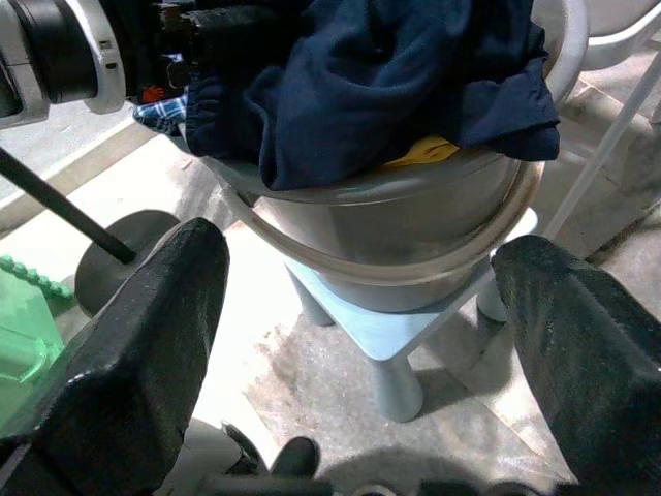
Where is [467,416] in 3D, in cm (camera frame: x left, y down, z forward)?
(-22.9, 28.8, 69.2)

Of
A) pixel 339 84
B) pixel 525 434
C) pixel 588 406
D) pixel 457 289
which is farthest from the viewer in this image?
pixel 525 434

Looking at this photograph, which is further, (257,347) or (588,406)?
(257,347)

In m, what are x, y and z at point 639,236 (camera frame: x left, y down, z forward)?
(-0.584, -0.016, 0.780)

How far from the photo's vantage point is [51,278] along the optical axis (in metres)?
1.071

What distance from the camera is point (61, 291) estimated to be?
1.013 m

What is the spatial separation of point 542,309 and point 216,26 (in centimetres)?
19.5

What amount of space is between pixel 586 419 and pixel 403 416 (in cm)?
67.3

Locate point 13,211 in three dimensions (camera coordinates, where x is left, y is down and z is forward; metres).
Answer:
(0.909, -0.095, 1.192)

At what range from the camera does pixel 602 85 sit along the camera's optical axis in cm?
96.8

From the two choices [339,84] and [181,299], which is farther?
[339,84]

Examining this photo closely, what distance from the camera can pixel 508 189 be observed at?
1.101ft

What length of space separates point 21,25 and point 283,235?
0.198 meters

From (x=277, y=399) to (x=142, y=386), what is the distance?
2.533 feet

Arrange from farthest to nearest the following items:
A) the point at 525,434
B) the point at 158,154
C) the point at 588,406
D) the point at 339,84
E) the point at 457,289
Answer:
the point at 158,154, the point at 525,434, the point at 457,289, the point at 339,84, the point at 588,406

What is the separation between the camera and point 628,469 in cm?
6.3

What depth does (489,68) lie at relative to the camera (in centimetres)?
21.1

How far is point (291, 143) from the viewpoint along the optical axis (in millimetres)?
211

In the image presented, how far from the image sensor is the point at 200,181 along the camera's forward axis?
3.624ft

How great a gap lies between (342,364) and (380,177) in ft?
2.010

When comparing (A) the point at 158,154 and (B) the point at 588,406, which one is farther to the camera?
(A) the point at 158,154

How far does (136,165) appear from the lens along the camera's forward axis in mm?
1199

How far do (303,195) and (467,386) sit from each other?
1.978 feet
